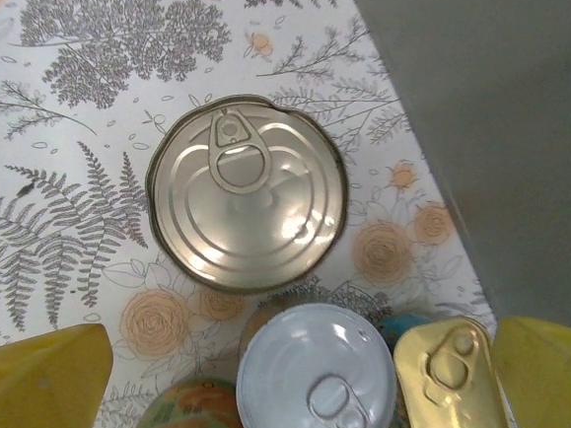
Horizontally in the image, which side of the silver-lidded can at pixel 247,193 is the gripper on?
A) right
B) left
A
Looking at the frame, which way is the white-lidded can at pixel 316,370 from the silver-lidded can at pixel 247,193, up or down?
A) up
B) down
B
